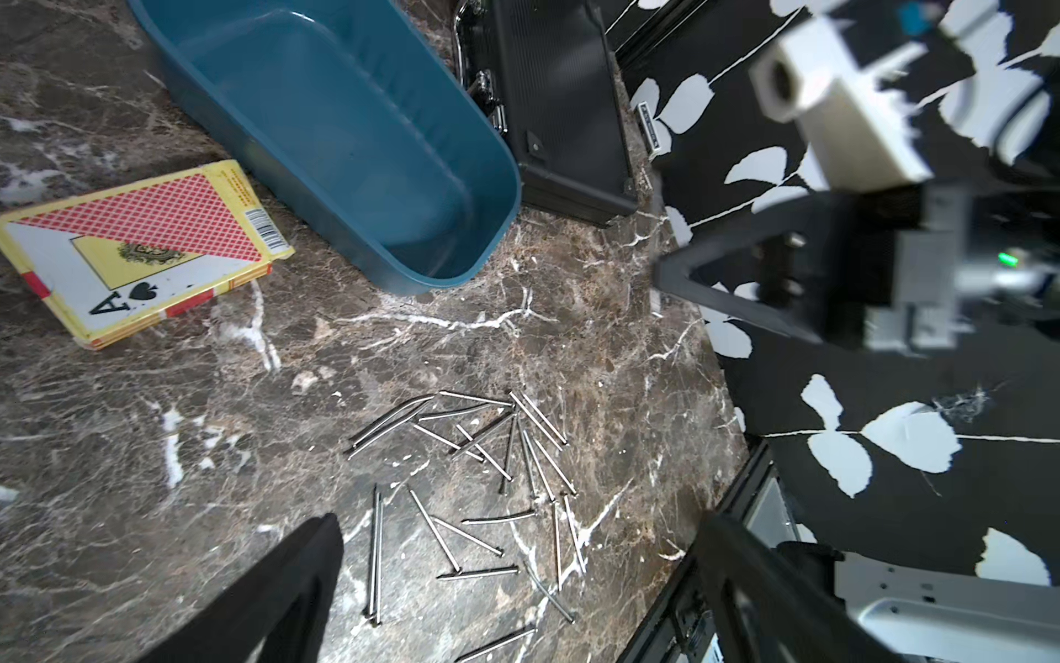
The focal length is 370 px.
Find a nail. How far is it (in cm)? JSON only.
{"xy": [410, 487], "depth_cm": 27.8}
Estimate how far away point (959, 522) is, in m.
0.541
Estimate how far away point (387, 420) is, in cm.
28.0
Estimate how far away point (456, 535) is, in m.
0.292
